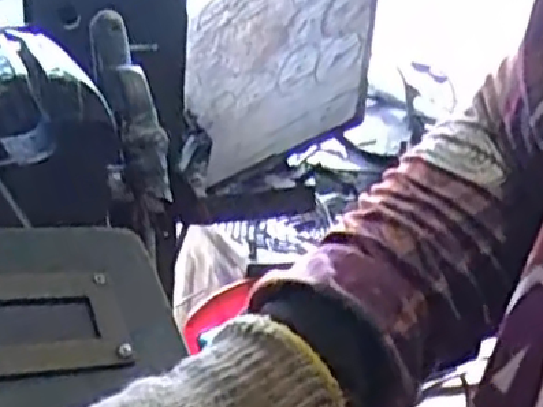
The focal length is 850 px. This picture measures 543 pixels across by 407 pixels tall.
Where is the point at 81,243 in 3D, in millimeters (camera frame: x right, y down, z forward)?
(-143, 30, 630)

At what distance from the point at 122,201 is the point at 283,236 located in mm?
1110

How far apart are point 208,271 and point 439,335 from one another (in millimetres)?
1628

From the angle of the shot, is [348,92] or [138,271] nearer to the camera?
[138,271]

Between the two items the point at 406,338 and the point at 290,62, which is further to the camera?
the point at 290,62

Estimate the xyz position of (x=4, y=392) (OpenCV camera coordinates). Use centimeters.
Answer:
(-16.9, 12.0, 52.1)

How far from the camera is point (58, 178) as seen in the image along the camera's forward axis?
651mm

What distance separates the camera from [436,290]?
1.190ft

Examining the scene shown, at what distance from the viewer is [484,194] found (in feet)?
1.270

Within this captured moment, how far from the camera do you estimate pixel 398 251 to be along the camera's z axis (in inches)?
14.57

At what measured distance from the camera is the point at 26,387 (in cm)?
53.2

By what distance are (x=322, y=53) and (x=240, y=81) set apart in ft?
0.649

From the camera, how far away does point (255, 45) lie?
1399mm

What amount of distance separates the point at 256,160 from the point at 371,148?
1.065 feet

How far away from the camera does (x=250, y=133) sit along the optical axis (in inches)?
49.66

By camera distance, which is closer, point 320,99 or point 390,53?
point 320,99

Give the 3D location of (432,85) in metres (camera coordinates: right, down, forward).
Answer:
(0.290, -0.212, 1.572)

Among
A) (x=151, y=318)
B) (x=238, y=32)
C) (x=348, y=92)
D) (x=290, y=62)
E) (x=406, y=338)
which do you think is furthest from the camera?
(x=238, y=32)

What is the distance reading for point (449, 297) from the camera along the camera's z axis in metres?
0.364

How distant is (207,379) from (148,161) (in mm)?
390

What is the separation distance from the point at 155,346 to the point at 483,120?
0.296 metres

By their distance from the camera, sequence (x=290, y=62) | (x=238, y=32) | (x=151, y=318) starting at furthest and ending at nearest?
(x=238, y=32) → (x=290, y=62) → (x=151, y=318)

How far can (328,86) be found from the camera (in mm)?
1172
